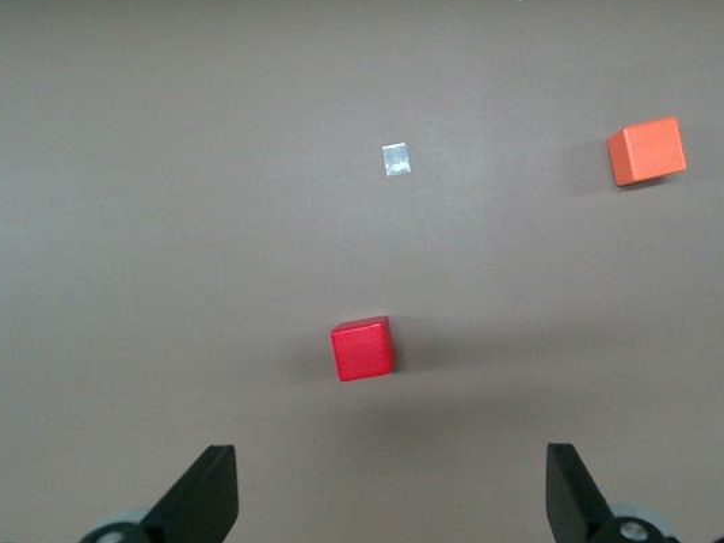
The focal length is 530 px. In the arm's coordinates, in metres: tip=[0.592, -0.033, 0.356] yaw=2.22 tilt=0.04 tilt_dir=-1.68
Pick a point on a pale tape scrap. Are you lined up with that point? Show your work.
Pale tape scrap: pixel (396, 162)
Spot straight below the gripper: (427, 297)
Gap right in the image ≈ -0.029 m
Gap up in the image ≈ 0.137 m
Image right, in the arm's axes = (cos(yaw), sin(yaw)) = (cos(2.22), sin(2.22)) = (-0.605, 0.797)
Image up, in the arm's axes = (-sin(yaw), cos(yaw)) = (-0.797, -0.605)
Move = gap right × image right + gap up × image up = -0.029 × (-0.605, 0.797) + 0.137 × (-0.797, -0.605) = (-0.092, -0.106) m
Target = tip + move = (0.592, -0.033) + (-0.092, -0.106) = (0.500, -0.139) m
Distance to move = √((-0.092)² + (-0.106)²) = 0.140 m
Lined up (within 0.02 m)? 0.140 ≥ 0.02, so no
